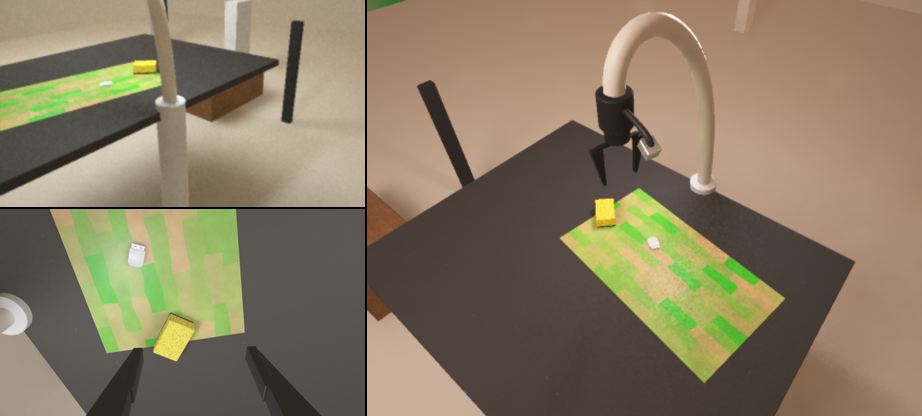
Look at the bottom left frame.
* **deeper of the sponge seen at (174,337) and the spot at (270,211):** sponge seen at (174,337)
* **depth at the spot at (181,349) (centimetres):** 49.3
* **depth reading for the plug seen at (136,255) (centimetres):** 43.3
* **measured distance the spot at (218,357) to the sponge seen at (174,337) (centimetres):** 13.5
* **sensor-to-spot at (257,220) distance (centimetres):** 41.5
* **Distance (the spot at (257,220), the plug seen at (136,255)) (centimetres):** 22.7
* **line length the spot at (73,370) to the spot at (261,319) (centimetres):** 46.1
